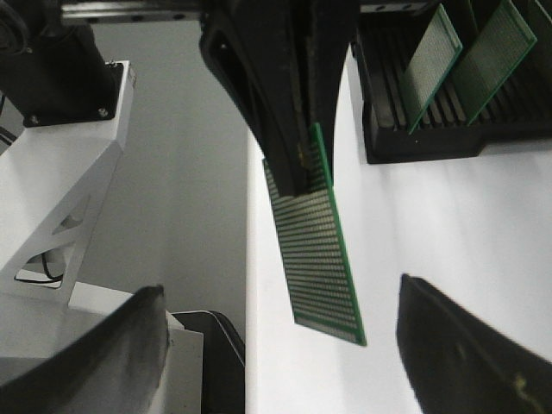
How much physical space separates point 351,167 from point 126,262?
98.2cm

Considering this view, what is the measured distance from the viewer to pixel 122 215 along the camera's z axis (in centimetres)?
128.7

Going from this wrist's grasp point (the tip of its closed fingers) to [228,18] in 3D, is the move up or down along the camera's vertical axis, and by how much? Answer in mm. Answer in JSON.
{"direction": "up", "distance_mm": 90}

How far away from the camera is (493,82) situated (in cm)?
32.1

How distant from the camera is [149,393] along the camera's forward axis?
10.2 centimetres

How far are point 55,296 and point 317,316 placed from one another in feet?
1.47

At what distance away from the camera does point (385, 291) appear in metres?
0.31

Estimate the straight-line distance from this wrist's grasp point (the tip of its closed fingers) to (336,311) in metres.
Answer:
0.05

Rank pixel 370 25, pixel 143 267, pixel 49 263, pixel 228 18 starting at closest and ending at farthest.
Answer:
pixel 228 18
pixel 370 25
pixel 49 263
pixel 143 267

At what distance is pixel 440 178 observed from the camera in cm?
36.0

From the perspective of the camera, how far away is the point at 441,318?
89 mm

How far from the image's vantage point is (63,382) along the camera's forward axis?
0.07 meters

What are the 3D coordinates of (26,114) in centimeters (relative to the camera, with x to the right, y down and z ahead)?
(-24.3, -8.2, 42.2)

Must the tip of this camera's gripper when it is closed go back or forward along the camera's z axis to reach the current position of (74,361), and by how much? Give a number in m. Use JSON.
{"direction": "back", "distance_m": 0.039}

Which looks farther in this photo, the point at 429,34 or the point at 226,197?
the point at 226,197

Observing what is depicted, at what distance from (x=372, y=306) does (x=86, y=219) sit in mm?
319

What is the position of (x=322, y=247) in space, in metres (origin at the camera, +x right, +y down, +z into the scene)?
(0.018, 0.019, 0.160)

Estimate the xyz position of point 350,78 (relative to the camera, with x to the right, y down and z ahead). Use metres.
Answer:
(0.078, -0.120, 0.431)

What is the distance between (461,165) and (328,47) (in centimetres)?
25.6

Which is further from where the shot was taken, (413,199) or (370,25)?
(370,25)

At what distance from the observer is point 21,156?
0.43 meters

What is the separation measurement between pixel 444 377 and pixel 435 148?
303mm

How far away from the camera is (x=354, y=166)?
374 mm

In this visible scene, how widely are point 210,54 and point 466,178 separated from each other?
0.27 meters

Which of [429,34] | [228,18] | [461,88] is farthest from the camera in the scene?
[461,88]

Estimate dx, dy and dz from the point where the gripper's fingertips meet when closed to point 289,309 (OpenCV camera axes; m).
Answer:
(0.009, 0.051, 0.197)

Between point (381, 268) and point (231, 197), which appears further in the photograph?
point (231, 197)
